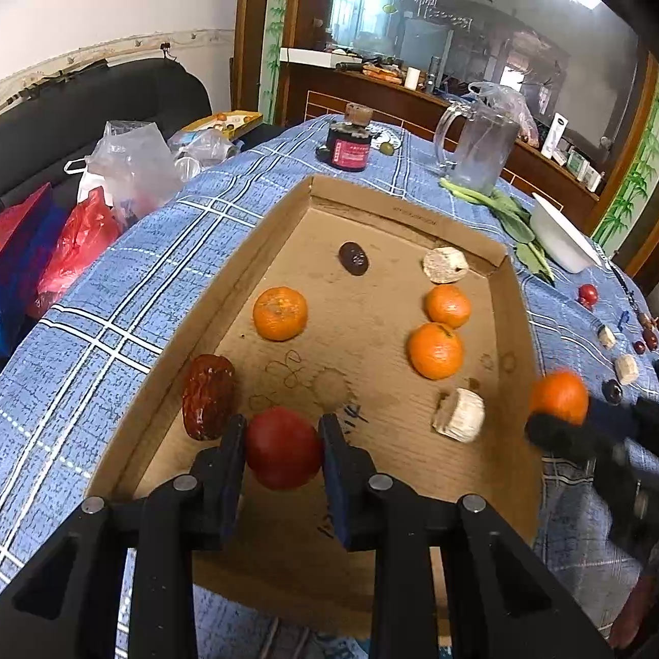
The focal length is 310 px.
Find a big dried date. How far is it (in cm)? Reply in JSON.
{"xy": [207, 408], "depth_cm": 14.1}
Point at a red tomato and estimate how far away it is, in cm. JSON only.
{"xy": [283, 447], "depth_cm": 10.2}
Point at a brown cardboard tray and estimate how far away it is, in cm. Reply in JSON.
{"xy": [283, 563], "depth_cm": 11.9}
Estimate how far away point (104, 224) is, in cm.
52.3
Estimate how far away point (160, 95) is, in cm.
77.6
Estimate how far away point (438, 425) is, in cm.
15.8
